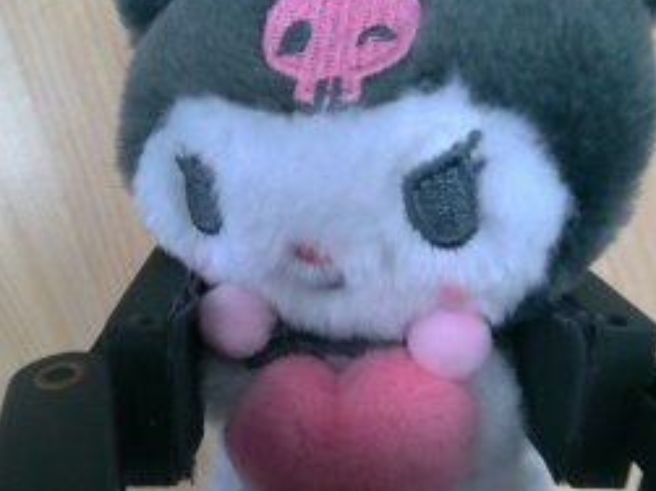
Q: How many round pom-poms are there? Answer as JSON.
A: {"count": 2}
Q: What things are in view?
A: plush toy, plush heart, black gripper jaws, wood-grain surface
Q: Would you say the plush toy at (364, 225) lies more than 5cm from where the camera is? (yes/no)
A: yes
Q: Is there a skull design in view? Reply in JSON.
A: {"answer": true}
